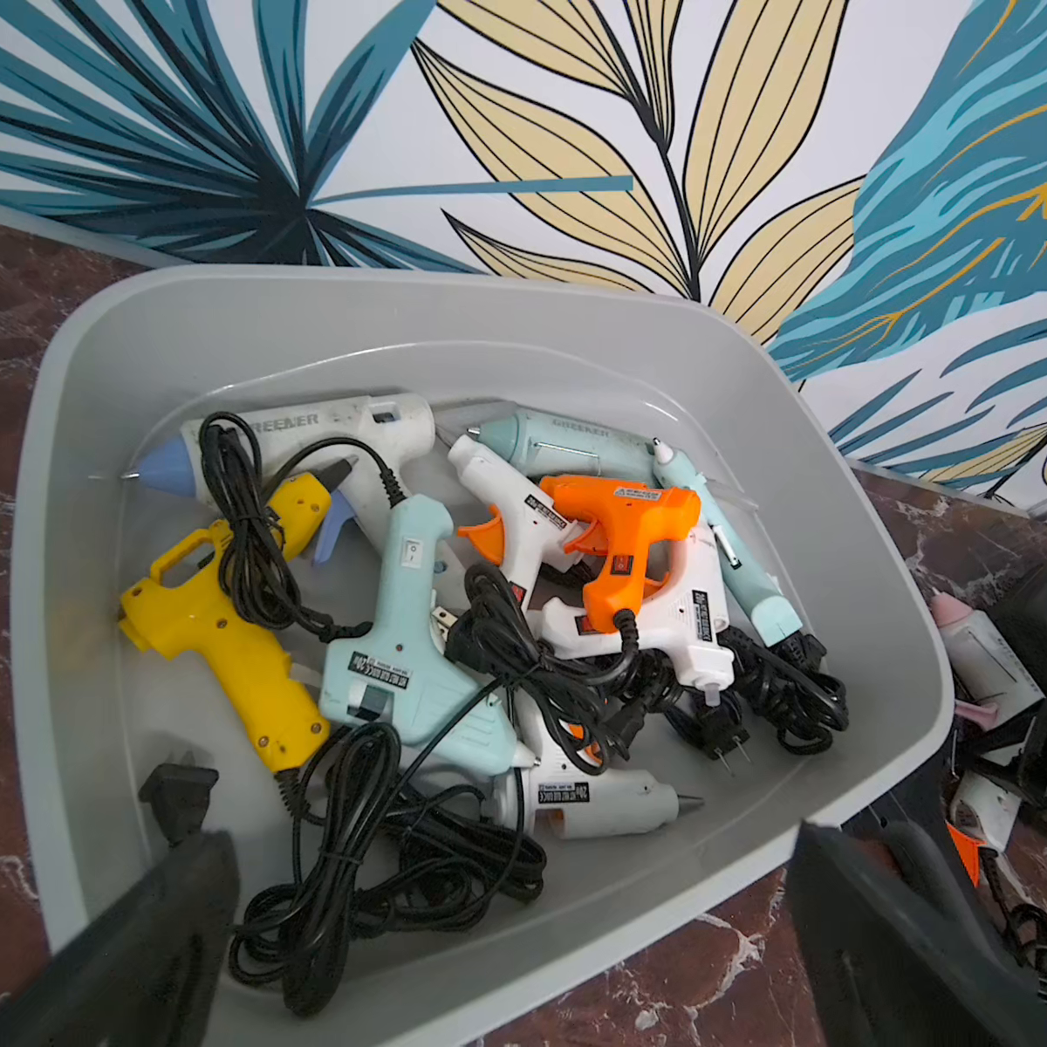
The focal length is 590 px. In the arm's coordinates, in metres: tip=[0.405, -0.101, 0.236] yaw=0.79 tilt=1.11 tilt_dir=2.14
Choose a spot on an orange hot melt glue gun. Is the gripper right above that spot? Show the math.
Orange hot melt glue gun: at (632, 514)
Where the gripper would land: (337, 907)
Offset right in the picture ≈ 0.132 m
Offset up in the picture ≈ 0.181 m
Picture right, in the arm's axes = (cos(yaw), sin(yaw)) = (cos(0.79), sin(0.79)) = (0.704, 0.710)
Picture up, in the arm's axes = (-sin(yaw), cos(yaw)) = (-0.710, 0.704)
Move = offset right · picture right + offset up · picture up = 0.132 · (0.704, 0.710) + 0.181 · (-0.710, 0.704) = (-0.036, 0.221) m
New position = tip + move = (0.405, -0.101) + (-0.036, 0.221) = (0.369, 0.120) m
Distance to move = √((-0.036)² + 0.221²) = 0.224 m
Lined up (within 0.02 m)? 0.224 ≥ 0.02, so no
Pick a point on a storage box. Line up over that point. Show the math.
Storage box: at (272, 336)
Where the gripper would land: (337, 907)
Offset right in the picture ≈ -0.079 m
Offset up in the picture ≈ 0.254 m
Picture right, in the arm's axes = (cos(yaw), sin(yaw)) = (cos(0.79), sin(0.79)) = (0.704, 0.710)
Picture up, in the arm's axes = (-sin(yaw), cos(yaw)) = (-0.710, 0.704)
Move = offset right · picture right + offset up · picture up = -0.079 · (0.704, 0.710) + 0.254 · (-0.710, 0.704) = (-0.236, 0.123) m
New position = tip + move = (0.405, -0.101) + (-0.236, 0.123) = (0.169, 0.022) m
Distance to move = √((-0.236)² + 0.123²) = 0.266 m
Lined up to begin with (within 0.02 m)? 0.266 ≥ 0.02, so no
